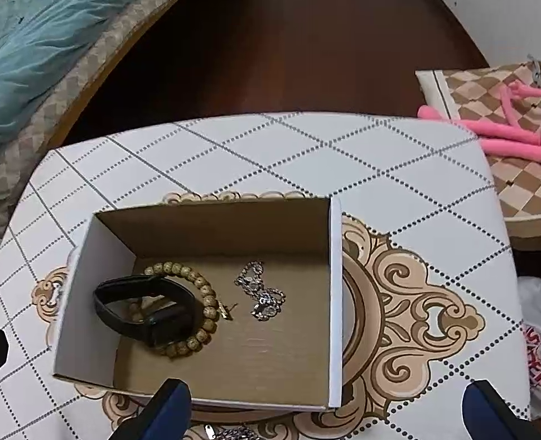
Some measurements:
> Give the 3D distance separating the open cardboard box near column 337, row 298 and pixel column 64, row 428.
0.255 metres
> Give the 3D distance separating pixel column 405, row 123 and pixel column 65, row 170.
0.406 metres
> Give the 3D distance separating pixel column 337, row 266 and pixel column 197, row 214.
0.103 metres
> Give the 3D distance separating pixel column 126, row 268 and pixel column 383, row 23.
1.585 metres
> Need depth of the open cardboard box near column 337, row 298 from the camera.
0.165 metres
